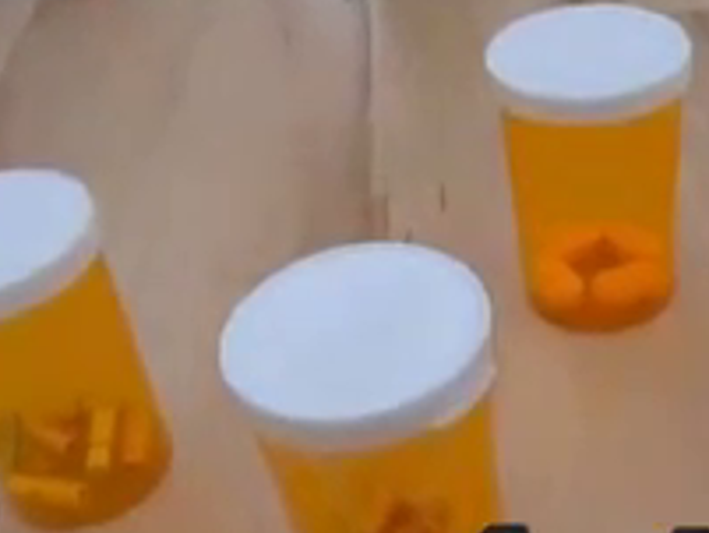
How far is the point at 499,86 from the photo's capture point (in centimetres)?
24.9

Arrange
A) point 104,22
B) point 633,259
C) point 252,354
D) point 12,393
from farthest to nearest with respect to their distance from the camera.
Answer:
point 104,22 > point 633,259 > point 12,393 > point 252,354

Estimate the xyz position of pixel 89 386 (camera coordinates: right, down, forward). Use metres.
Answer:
(-0.053, 0.025, 0.240)

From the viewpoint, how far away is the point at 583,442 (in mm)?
249

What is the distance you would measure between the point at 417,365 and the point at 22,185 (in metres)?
0.107

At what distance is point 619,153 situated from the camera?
0.248m

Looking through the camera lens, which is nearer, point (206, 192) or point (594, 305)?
point (594, 305)

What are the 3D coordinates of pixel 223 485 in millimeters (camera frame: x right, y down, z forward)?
(-28, 49, 255)

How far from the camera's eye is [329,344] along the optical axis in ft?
0.598

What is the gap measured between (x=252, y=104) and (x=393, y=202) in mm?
89

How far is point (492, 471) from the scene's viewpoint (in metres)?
0.192

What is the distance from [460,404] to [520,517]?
71mm

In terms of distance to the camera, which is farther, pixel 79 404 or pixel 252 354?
pixel 79 404

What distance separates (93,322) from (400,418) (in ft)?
0.290

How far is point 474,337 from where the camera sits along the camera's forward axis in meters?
0.177

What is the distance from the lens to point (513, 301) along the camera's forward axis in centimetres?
29.2

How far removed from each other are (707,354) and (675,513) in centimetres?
5.0

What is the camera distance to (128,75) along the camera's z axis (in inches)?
17.23

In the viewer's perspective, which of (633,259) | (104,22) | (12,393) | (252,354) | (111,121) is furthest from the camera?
(104,22)

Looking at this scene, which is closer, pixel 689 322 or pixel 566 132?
pixel 566 132

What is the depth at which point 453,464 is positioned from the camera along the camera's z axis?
18.1cm

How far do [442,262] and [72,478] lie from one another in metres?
0.103

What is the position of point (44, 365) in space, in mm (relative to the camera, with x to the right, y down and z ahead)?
(-60, 20, 231)
